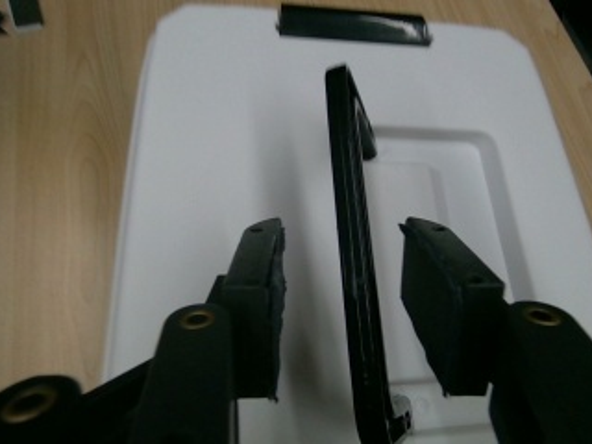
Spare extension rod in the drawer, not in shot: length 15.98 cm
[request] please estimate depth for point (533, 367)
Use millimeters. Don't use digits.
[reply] fifty-six millimetres
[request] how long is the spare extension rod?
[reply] 15.98 cm
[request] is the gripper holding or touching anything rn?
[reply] Nothing, looks like
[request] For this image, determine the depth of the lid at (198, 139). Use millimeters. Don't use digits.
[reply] one hundred forty-nine millimetres
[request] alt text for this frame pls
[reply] A wrist camera view of two dark gripper fingers open on either side of a black bar over a white plastic panel.
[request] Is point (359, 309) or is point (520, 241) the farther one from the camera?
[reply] point (520, 241)
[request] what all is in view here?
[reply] Two dark gripper fingers, a long black handle-like bar, a white plastic panel with a recessed area, a strip of black tape or similar, and a wood-grain surface.
